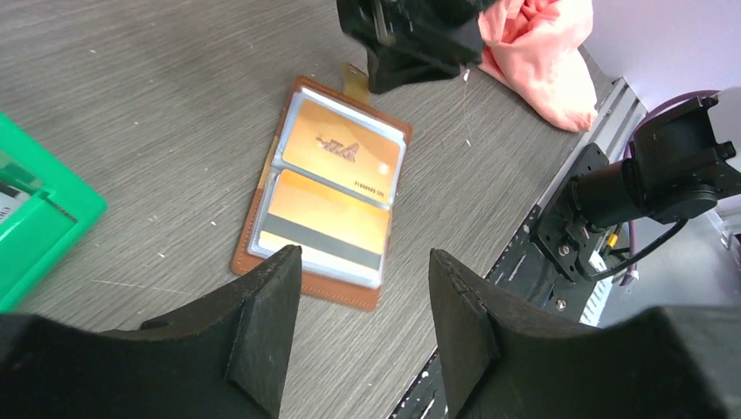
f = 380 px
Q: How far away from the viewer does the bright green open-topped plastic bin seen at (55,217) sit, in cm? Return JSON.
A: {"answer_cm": 16.7}
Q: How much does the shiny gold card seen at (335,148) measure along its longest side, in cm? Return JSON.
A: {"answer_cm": 8.5}
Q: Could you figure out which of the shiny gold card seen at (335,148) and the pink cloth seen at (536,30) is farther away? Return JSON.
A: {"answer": "pink cloth"}
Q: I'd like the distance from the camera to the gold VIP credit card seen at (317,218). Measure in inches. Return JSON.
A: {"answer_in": 10.1}
